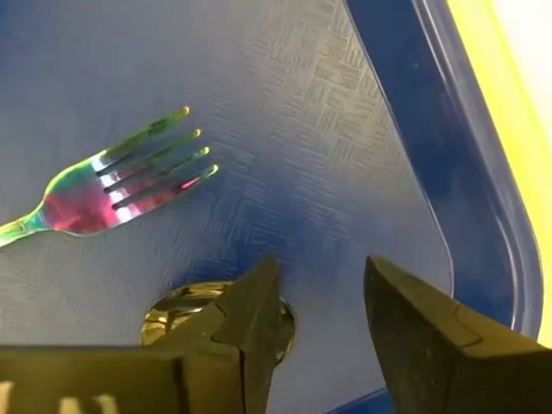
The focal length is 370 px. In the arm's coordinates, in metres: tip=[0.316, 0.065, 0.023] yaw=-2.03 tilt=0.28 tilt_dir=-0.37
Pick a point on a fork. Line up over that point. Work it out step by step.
Fork: at (112, 192)
Going straight down, the gripper lands at: (315, 251)
Offset right in the image ≈ -0.074 m
Offset up in the image ≈ 0.021 m
Image right, in the arm's axes = (cos(yaw), sin(yaw)) = (cos(-2.03), sin(-2.03)) = (-0.443, -0.896)
Image up, in the arm's axes = (-sin(yaw), cos(yaw)) = (0.896, -0.443)
Move = offset right × image right + offset up × image up = -0.074 × (-0.443, -0.896) + 0.021 × (0.896, -0.443) = (0.052, 0.057) m
Target = tip + move = (0.316, 0.065) + (0.052, 0.057) = (0.368, 0.122) m
Distance to move = √(0.052² + 0.057²) = 0.077 m
Lined up before moving (within 0.02 m)? 0.077 ≥ 0.02, so no
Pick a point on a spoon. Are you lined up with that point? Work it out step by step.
Spoon: at (174, 311)
Going straight down, the gripper lands at: (315, 251)
Offset right in the image ≈ -0.052 m
Offset up in the image ≈ -0.021 m
Image right, in the arm's axes = (cos(yaw), sin(yaw)) = (cos(-2.03), sin(-2.03)) = (-0.443, -0.896)
Image up, in the arm's axes = (-sin(yaw), cos(yaw)) = (0.896, -0.443)
Move = offset right × image right + offset up × image up = -0.052 × (-0.443, -0.896) + (-0.021) × (0.896, -0.443) = (0.004, 0.056) m
Target = tip + move = (0.316, 0.065) + (0.004, 0.056) = (0.320, 0.121) m
Distance to move = √(0.004² + 0.056²) = 0.056 m
Lined up (within 0.02 m)? 0.056 ≥ 0.02, so no
